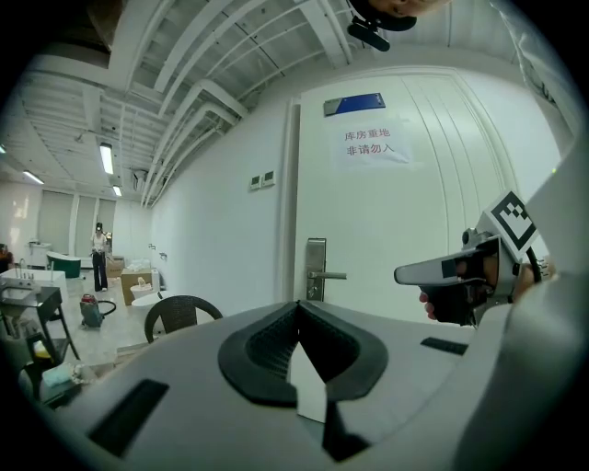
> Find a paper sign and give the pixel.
(368, 144)
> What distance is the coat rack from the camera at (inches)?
I can't tell, because I don't see any coat rack.
